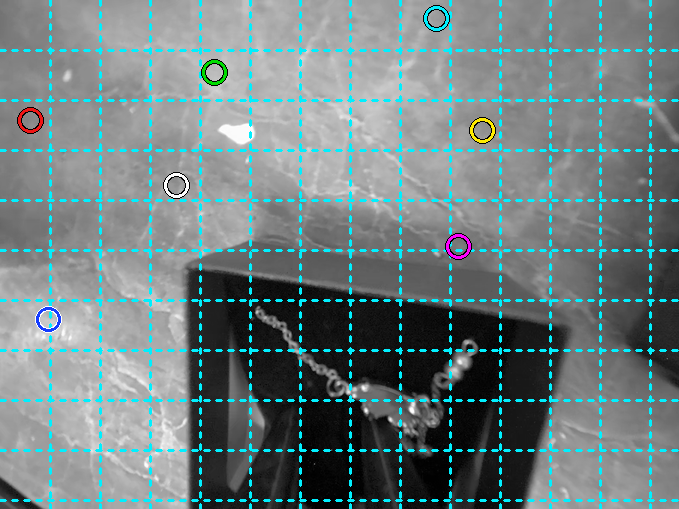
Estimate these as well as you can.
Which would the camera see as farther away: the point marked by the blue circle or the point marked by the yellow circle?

the point marked by the blue circle

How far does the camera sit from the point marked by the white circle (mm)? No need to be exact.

about 96 mm

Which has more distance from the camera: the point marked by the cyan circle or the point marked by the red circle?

the point marked by the red circle

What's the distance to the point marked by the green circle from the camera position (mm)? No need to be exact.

about 88 mm

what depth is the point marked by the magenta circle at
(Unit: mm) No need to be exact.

about 88 mm

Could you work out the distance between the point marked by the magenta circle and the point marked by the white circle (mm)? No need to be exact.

about 95 mm

